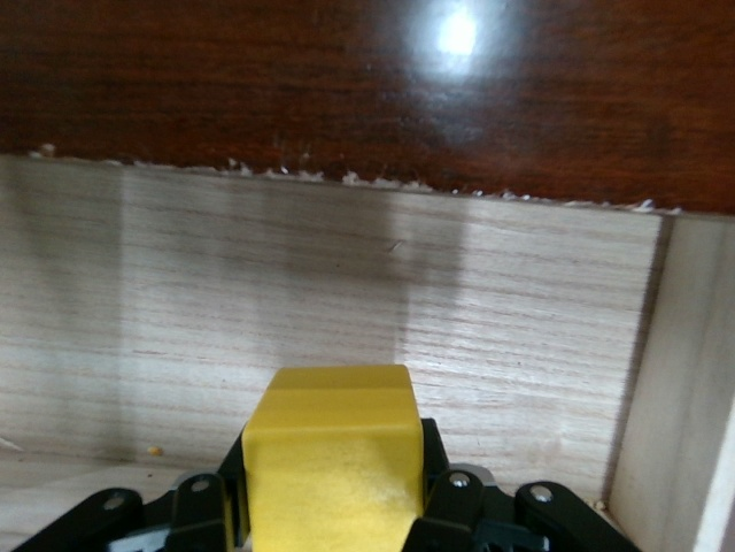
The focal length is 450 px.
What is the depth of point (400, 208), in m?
0.197
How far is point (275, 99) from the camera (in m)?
0.156
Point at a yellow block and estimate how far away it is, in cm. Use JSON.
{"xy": [333, 437], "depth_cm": 12.6}
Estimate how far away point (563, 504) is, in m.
0.101
